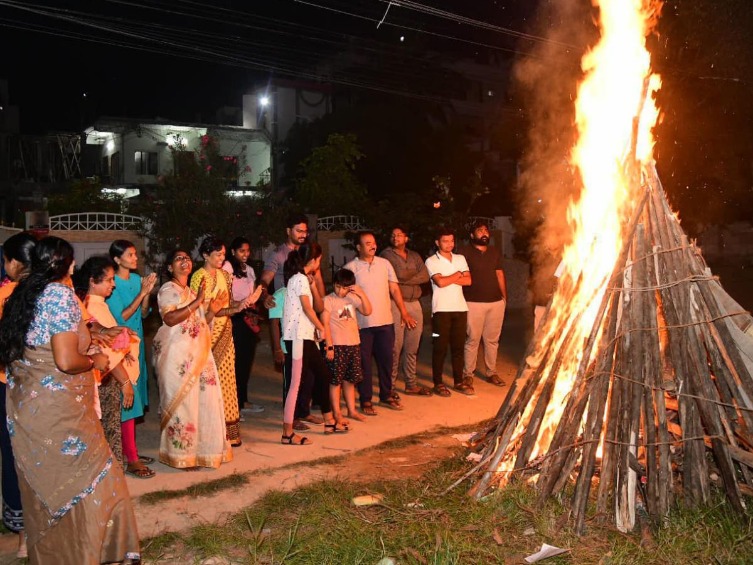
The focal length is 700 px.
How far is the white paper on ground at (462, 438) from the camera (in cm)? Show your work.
Endpoints: (451, 435), (475, 434)
Actual size ≈ 22.4 cm
Size in the image = √((475 - 451)² + (435 - 434)²) = 24 px
Depth = focal length × actual size / size in the image = 700 × 22.4 / 24 = 653.3 cm
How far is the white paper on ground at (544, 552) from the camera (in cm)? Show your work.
Endpoints: (524, 562), (569, 548)
Actual size ≈ 26.1 cm
Size in the image = √((569 - 524)² + (562 - 548)²) = 47 px
Depth = focal length × actual size / size in the image = 700 × 26.1 / 47 = 388.7 cm
